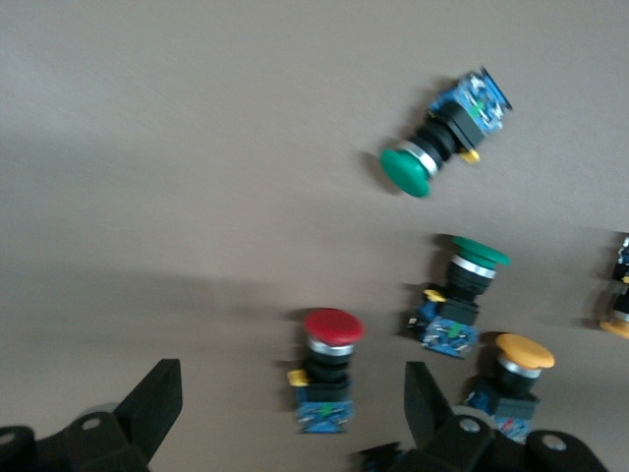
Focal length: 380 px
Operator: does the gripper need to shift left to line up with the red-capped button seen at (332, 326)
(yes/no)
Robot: no
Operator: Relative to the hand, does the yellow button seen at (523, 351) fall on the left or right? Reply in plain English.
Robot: With respect to the fingers, the yellow button seen at (523, 351) is located on the right.
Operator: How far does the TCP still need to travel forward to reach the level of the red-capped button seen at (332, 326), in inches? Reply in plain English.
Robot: Counting only the direction the gripper points, the red-capped button seen at (332, 326) is ahead of the jaw tips by 3.1 in.
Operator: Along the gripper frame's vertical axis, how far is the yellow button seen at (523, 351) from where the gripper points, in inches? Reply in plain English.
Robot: The up/down move of the end effector in its own frame that lines it up with the yellow button seen at (523, 351) is 1.0 in down.
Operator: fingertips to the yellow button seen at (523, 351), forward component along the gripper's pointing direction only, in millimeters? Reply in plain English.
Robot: Counting only the direction the gripper points, the yellow button seen at (523, 351) is ahead of the jaw tips by 100 mm.
